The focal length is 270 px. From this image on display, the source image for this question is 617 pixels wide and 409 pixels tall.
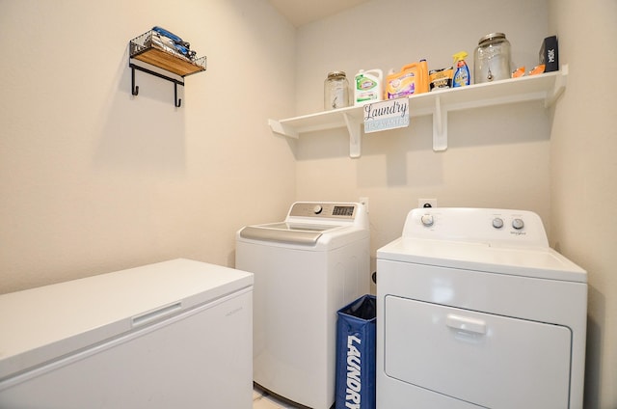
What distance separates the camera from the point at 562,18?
120 cm

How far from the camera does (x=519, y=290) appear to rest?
2.93 ft

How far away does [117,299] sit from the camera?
810 mm

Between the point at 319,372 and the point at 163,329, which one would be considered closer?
the point at 163,329

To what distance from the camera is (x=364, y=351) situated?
4.10 ft

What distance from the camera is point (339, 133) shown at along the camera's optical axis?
2.10m

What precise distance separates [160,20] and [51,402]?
4.99ft

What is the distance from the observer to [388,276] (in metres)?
1.10

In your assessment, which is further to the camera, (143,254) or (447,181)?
(447,181)

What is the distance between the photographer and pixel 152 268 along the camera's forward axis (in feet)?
3.79

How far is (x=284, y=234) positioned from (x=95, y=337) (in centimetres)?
85

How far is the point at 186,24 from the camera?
4.67 ft

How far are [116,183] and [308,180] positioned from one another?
4.51 ft

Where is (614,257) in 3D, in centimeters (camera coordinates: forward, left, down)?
(78, -89, 15)

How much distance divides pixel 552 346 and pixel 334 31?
2313mm

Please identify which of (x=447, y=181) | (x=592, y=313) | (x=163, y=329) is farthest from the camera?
(x=447, y=181)

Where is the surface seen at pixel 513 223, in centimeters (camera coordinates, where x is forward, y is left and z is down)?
(127, -97, 9)

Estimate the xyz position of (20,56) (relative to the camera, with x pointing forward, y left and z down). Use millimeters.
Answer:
(915, 982, -505)

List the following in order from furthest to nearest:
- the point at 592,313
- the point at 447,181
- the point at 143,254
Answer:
the point at 447,181
the point at 143,254
the point at 592,313

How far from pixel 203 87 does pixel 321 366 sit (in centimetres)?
161

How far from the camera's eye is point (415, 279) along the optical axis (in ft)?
3.43

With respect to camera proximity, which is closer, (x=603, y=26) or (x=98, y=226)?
(x=603, y=26)

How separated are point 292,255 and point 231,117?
97 centimetres
